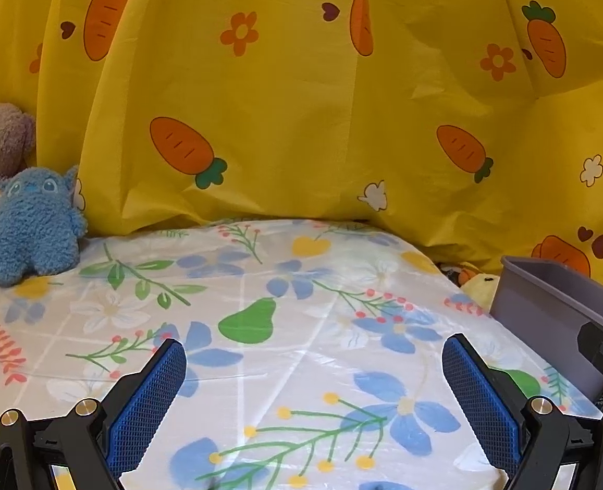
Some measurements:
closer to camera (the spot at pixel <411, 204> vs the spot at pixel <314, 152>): the spot at pixel <314, 152>
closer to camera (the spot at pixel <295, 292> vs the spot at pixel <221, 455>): the spot at pixel <221, 455>
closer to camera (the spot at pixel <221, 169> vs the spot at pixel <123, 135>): the spot at pixel <123, 135>
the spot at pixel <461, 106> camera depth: 55.4 cm
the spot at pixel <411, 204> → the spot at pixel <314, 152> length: 23.4 cm
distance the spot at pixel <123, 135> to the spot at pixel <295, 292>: 33.4 cm
